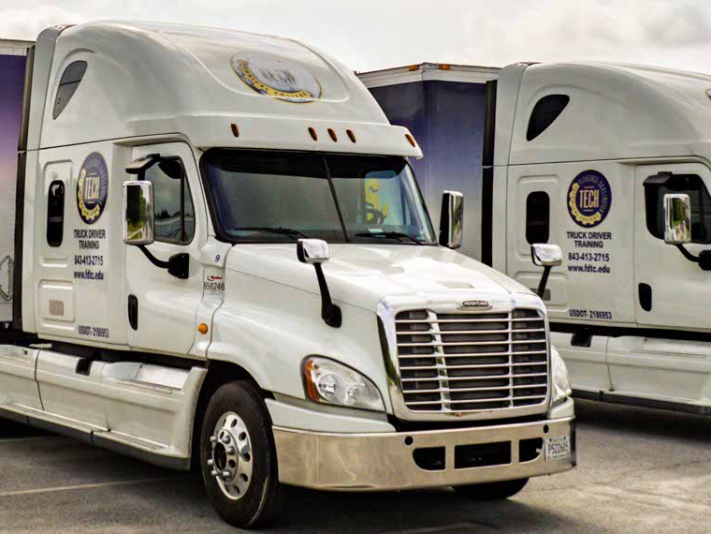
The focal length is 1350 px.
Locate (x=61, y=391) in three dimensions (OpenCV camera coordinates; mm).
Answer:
(-1996, 848, 9014)

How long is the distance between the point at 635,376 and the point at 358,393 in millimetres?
4895

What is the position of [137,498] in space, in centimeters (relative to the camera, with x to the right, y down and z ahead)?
(-132, 142, 815)

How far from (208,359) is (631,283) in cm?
491

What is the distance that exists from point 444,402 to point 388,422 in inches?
12.3

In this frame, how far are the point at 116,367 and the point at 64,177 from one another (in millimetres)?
1525

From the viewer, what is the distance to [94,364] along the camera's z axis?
28.7ft

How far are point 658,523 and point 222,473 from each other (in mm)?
2456

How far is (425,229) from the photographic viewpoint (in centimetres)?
842

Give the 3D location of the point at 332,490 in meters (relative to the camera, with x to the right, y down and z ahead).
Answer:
(-0.12, 1.16, 7.05)

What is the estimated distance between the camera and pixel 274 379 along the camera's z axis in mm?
7067

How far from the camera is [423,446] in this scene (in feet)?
22.5

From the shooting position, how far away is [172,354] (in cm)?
803

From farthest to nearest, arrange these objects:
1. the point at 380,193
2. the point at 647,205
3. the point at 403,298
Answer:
the point at 647,205 > the point at 380,193 > the point at 403,298

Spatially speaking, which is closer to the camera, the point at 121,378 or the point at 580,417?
the point at 121,378

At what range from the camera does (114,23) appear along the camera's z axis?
29.8 ft

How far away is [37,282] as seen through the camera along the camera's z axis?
9409 mm

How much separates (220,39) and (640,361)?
4.47 metres

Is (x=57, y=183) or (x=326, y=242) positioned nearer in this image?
(x=326, y=242)

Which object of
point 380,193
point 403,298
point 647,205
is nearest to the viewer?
point 403,298

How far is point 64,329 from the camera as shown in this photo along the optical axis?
29.9 ft

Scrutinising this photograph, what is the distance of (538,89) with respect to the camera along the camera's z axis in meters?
12.2

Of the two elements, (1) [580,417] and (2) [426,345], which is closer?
(2) [426,345]
